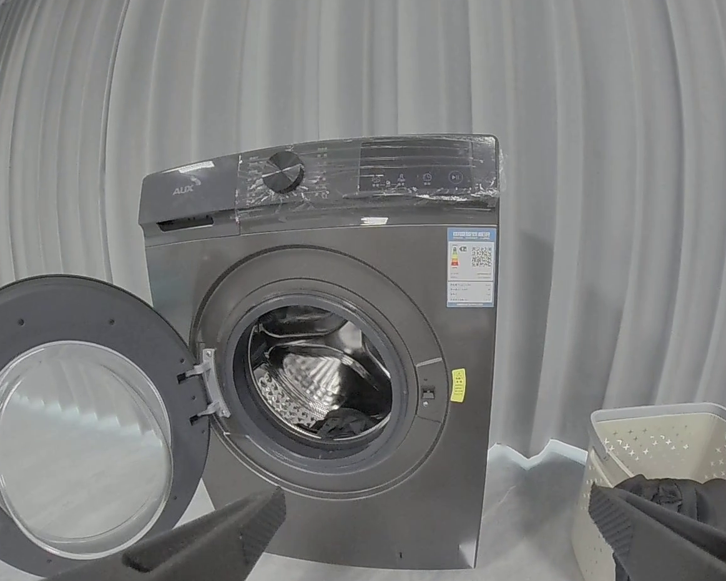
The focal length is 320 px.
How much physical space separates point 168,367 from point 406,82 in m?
0.87

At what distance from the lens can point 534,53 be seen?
708 mm

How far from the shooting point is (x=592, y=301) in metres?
0.79

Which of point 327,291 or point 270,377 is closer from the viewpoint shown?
point 327,291

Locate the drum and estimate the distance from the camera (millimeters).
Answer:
(313, 379), 841 millimeters

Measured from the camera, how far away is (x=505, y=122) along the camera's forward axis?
790 millimetres

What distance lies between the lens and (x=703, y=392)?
0.68 m

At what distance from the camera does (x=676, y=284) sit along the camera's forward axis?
666 millimetres

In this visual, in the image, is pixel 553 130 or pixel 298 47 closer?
pixel 553 130

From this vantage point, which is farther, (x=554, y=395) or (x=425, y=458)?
(x=554, y=395)

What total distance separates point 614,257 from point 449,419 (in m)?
0.69

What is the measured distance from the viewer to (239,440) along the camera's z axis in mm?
580

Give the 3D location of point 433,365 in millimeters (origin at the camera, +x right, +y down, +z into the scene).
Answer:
(104, 112, 471)

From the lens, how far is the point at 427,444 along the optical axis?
1.614 ft

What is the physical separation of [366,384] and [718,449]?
35.29 inches

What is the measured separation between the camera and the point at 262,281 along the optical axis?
0.52m

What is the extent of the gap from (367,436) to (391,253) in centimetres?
36.0

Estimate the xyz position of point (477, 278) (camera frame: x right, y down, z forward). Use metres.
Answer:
(0.156, -0.019, 0.431)
